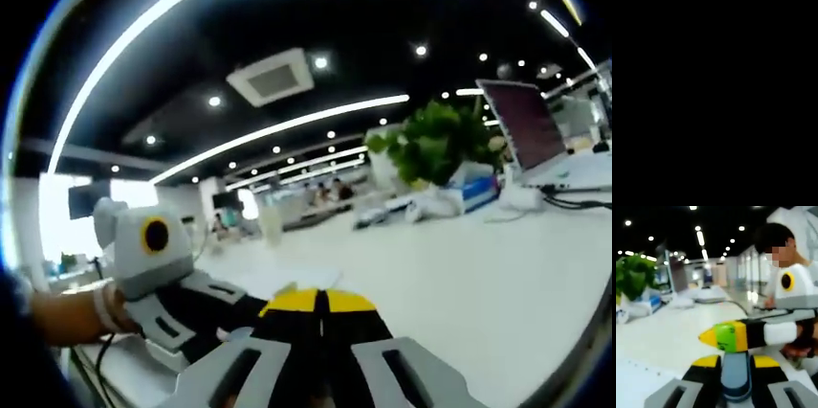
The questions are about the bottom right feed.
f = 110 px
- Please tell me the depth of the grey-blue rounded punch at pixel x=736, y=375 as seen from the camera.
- 70 millimeters
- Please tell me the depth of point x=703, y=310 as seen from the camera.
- 371 millimeters
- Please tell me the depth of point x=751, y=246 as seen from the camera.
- 4444 millimeters
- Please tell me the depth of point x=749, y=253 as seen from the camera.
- 4650 millimeters
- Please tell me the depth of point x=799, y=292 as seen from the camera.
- 110 millimeters
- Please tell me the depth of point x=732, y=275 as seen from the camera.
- 5977 millimeters
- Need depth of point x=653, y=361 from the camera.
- 135 millimeters
